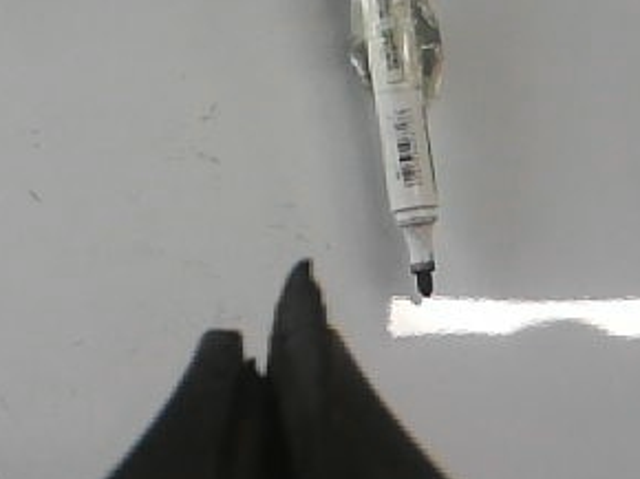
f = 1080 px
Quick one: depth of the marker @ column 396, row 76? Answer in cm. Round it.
It's roughly 33 cm from the lens.
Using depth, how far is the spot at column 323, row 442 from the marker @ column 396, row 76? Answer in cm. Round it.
Around 24 cm.
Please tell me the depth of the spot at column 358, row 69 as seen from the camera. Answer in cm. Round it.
34 cm.
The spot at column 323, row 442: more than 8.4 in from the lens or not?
nope
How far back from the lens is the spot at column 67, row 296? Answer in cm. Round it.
About 34 cm.
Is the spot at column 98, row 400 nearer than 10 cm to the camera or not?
nope
